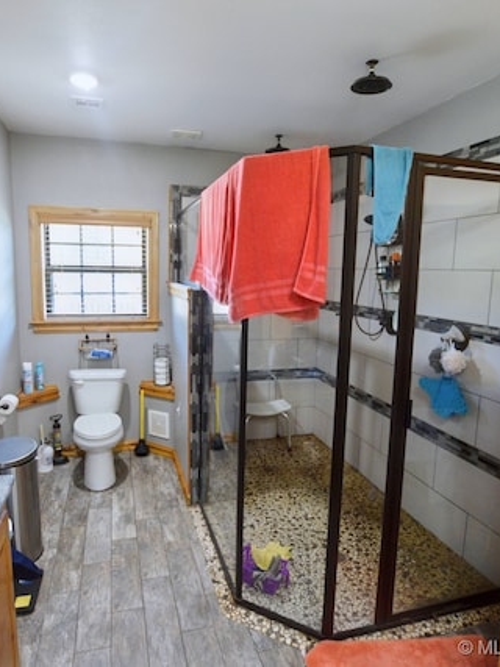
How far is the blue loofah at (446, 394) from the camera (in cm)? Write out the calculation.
Edge pixels: (419, 378), (465, 414)
Real size ≈ 31.8 cm
Size in the image = √((465 - 419)² + (414 - 378)²) = 58 px
Focal length ≈ 410 px
Depth = focal length · real size / size in the image = 410 · 31.8 / 58 = 224.8 cm
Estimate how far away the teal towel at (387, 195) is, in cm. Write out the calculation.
Edge pixels: (394, 146), (376, 245)
Real size ≈ 35.7 cm
Size in the image = √((394 - 376)² + (245 - 146)²) = 101 px
Depth = focal length · real size / size in the image = 410 · 35.7 / 101 = 144.9 cm
